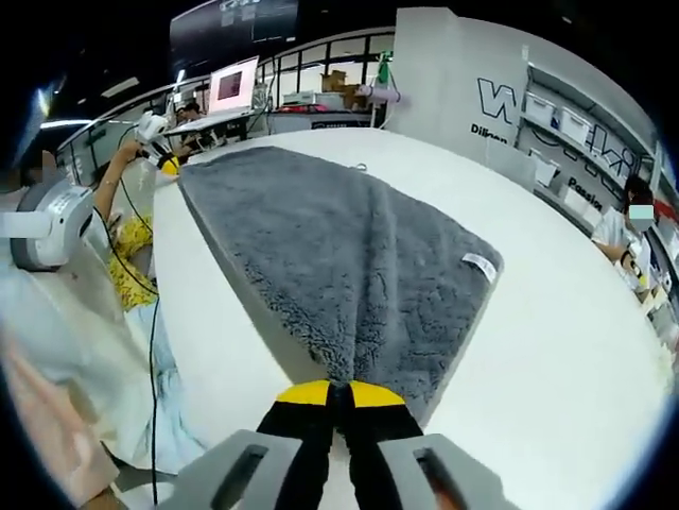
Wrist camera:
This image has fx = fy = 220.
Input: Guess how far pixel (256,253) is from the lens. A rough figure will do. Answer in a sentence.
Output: It's roughly 218 millimetres from the lens.
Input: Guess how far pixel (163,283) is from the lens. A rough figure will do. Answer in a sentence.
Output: It's roughly 197 millimetres from the lens.
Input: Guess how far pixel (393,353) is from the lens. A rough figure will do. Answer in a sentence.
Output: It's roughly 152 millimetres from the lens.
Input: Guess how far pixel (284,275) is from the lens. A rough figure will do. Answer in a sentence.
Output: It's roughly 197 millimetres from the lens.
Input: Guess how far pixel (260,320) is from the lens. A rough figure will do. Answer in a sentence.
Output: It's roughly 177 millimetres from the lens.
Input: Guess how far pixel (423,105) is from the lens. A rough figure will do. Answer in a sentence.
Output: It's roughly 2087 millimetres from the lens.
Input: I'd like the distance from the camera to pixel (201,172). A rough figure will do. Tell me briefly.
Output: Roughly 443 millimetres from the viewpoint.
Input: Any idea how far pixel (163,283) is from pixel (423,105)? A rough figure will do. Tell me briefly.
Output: Roughly 3089 millimetres.
